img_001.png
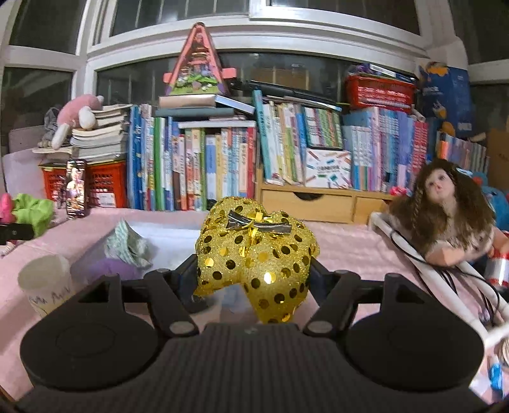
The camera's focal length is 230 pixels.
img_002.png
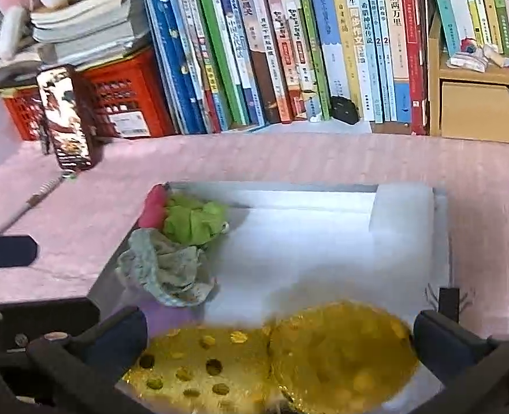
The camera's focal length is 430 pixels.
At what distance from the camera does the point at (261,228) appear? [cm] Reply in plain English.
Relative to the camera, the point at (261,228) sits at a depth of 42.0cm.
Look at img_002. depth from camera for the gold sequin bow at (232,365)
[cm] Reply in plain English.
The depth at the gold sequin bow at (232,365) is 11.7cm.
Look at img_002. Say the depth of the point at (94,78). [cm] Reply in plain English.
The point at (94,78) appears at a camera distance of 58.3cm.
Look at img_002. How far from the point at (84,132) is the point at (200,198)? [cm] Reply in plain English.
Going straight from the point at (200,198) to the point at (84,132) covers 25.6cm.
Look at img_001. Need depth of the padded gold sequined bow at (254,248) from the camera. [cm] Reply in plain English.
The camera is separated from the padded gold sequined bow at (254,248) by 12.0cm.
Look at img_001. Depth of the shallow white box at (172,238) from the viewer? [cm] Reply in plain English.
Along the camera's viewing axis, the shallow white box at (172,238) is 45.5cm out.
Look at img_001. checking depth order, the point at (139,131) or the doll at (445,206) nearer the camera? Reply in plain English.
Of the point at (139,131) and the doll at (445,206), the one in front from the camera's view is the doll at (445,206).
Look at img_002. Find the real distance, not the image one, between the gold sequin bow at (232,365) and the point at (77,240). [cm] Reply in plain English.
The gold sequin bow at (232,365) and the point at (77,240) sit about 41.5cm from each other.
